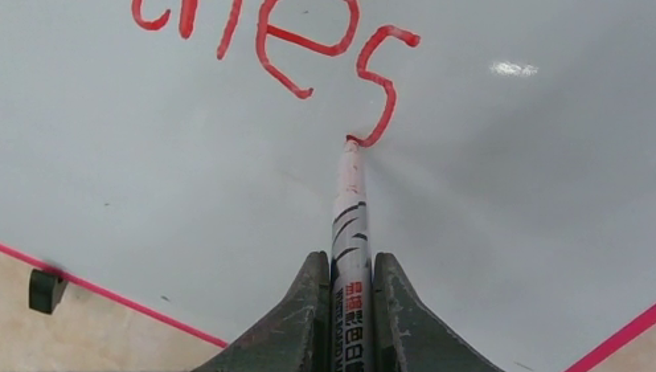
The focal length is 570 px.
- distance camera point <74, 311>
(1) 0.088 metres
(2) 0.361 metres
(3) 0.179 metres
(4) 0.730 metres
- (2) 0.361 metres
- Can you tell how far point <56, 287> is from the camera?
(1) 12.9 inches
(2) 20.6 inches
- (1) 12.9 inches
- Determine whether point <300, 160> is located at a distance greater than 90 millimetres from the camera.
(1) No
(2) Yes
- (2) Yes
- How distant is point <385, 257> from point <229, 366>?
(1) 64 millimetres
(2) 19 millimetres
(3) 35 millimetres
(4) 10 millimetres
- (1) 64 millimetres
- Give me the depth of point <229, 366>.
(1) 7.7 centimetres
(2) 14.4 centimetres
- (1) 7.7 centimetres
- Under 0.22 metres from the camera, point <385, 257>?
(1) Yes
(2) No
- (1) Yes
